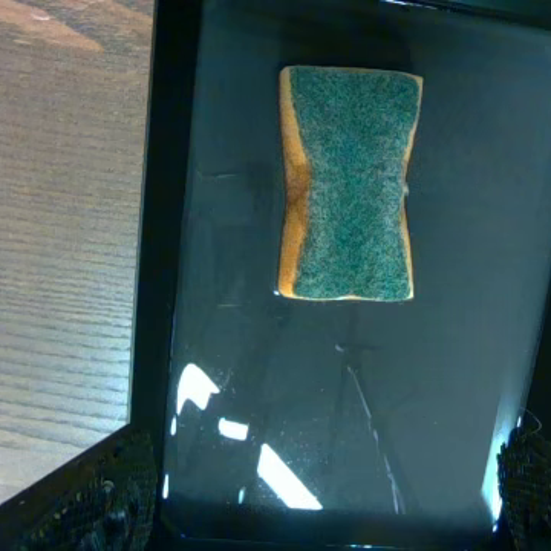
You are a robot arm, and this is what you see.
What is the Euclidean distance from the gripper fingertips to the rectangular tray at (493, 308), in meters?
0.163 m
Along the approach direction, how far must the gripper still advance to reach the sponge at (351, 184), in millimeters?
113 mm
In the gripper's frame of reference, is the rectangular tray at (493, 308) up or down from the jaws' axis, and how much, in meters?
0.045 m down
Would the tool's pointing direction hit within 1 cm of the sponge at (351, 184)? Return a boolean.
false
